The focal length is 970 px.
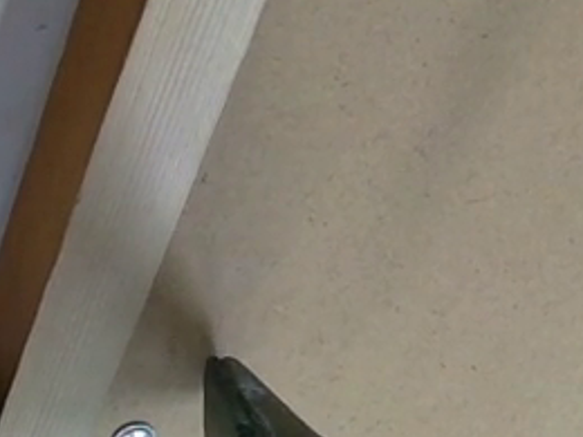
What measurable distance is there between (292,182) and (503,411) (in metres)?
0.076

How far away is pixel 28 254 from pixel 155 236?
0.060 ft

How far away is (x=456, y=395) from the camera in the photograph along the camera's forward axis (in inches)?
7.54

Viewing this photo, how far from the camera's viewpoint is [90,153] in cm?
12.4

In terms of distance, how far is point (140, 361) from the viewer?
154mm

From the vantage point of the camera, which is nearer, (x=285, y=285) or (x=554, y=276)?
(x=285, y=285)

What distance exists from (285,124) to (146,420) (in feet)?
0.179

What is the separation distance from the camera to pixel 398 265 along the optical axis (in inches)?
6.68

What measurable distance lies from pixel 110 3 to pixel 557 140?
84mm

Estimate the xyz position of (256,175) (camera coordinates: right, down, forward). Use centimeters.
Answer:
(-0.6, -0.6, 14.8)

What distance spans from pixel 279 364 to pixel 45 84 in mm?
66

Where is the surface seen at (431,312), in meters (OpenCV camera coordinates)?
(0.023, 0.017, 0.178)

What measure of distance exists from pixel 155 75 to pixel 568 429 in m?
0.129

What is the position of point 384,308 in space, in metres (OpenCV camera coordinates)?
(0.015, 0.015, 0.173)

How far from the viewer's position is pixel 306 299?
16.4 centimetres

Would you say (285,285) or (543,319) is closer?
(285,285)

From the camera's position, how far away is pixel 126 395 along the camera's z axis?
0.511 feet

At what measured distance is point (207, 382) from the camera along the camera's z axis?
0.148m

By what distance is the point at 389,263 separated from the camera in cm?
16.8

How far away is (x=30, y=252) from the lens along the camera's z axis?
0.131m
